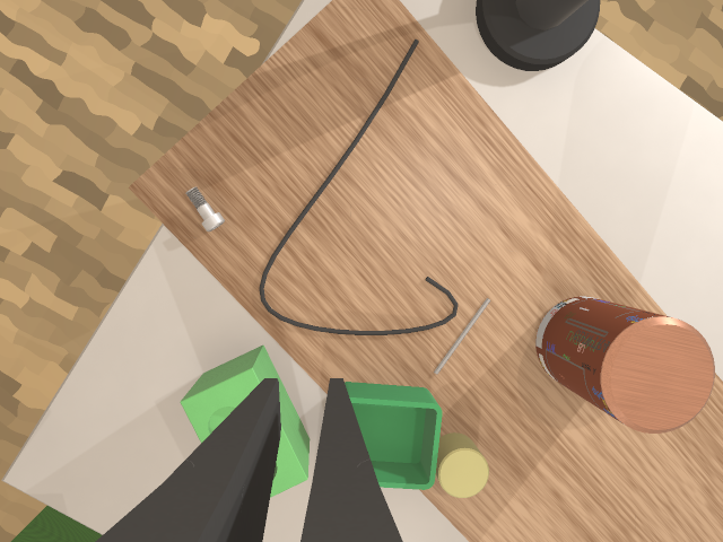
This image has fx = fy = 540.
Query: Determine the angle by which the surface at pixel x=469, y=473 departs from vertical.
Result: about 90°
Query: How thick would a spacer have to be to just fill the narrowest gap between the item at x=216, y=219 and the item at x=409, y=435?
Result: about 15.5 cm
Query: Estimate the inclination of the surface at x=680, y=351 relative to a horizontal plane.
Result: about 0°
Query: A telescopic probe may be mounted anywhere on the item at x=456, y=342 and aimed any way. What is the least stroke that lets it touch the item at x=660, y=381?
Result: about 4.4 cm
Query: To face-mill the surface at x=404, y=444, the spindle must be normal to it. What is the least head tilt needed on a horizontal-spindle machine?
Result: about 90°
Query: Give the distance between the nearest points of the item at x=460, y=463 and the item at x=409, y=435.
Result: about 0.4 cm
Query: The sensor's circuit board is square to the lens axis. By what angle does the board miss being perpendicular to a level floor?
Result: about 84°
